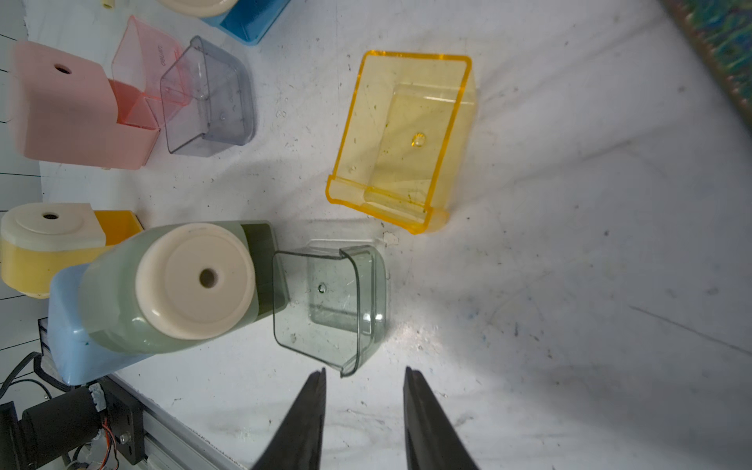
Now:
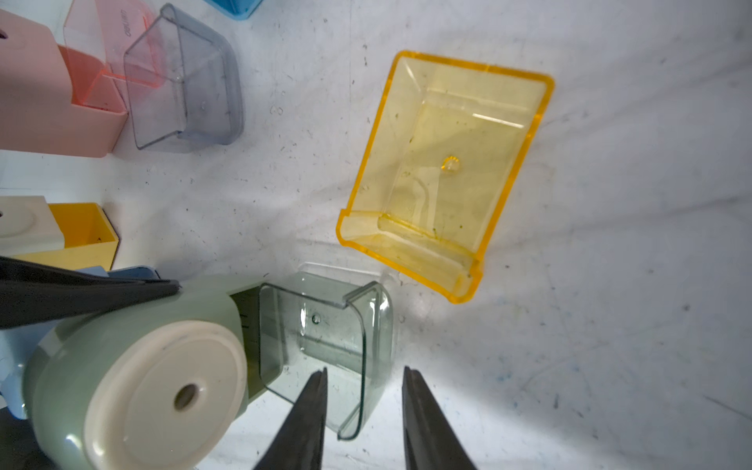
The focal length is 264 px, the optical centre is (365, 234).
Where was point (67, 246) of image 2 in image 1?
[108, 244]
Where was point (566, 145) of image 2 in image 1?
[504, 115]
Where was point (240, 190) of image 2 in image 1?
[252, 184]
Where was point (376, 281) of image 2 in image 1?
[369, 245]
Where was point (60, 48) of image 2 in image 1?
[109, 81]
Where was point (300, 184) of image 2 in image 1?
[301, 172]
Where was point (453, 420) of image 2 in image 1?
[435, 361]
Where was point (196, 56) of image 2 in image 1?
[217, 74]
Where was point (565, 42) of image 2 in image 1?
[495, 37]
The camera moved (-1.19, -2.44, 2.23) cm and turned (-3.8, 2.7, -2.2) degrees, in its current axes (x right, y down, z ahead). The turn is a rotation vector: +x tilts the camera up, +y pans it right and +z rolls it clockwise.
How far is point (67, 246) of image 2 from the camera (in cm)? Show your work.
In image 1: (108, 244)
Lens distortion: small
With the camera's turn undone = (108, 244) rotated by (3.8, -2.7, 2.2) degrees = (82, 216)
Parallax in y = 216 - 246 = -30 px
Pixels from centre = 216 - 234 = -18 px
Depth = (focal length * move down - pixels from centre * move ahead) / parallax = (264 * (-2.44) - (-18) * 2.23) / (-30) = (-644.16 - (-40.14)) / (-30) = -604.02 / (-30) = 20.1 cm
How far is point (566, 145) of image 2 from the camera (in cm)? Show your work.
In image 1: (504, 115)
Lens distortion: small
With the camera's turn undone = (504, 115) rotated by (3.8, -2.7, 2.2) degrees = (497, 102)
Parallax in x = 497 - 566 = -69 px
Pixels from centre = 497 - 365 = 132 px
Depth = (focal length * move right - pixels from centre * move ahead) / parallax = (264 * (-1.19) - 132 * 2.23) / (-69) = (-314.16 - 294.36) / (-69) = -608.52 / (-69) = 8.8 cm
